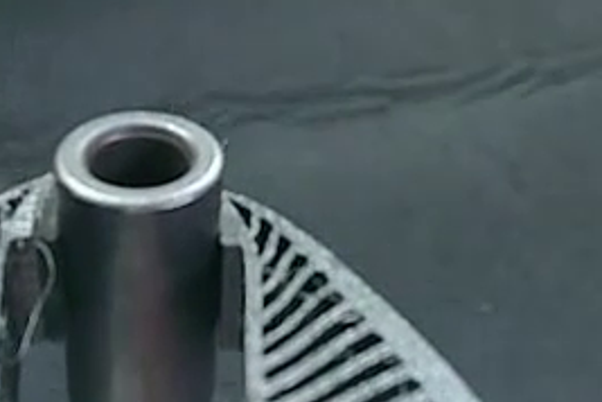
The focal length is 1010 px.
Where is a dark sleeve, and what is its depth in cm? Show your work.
Location: (134, 301)
Endpoints: (57, 277), (222, 277)
Size in the image = 222 - 57 = 165 px
Physical size: about 2.0 cm
Distance = focal length * physical size / size in the image = 1010 * 2.0 / 165 = 12.2 cm
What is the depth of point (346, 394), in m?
0.096
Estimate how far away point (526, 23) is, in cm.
40.3
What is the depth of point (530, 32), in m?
0.401
